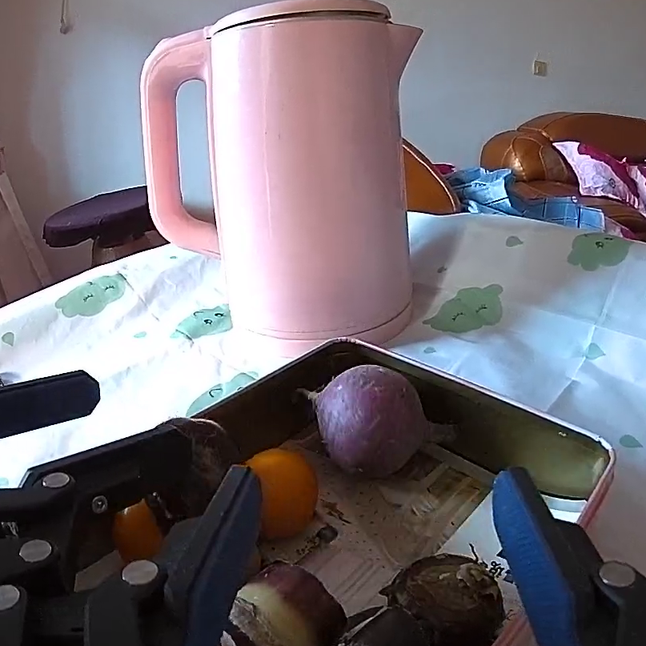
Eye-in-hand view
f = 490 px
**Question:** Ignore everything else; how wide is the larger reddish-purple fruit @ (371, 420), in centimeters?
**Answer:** 4

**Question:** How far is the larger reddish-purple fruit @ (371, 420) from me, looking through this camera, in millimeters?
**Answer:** 197

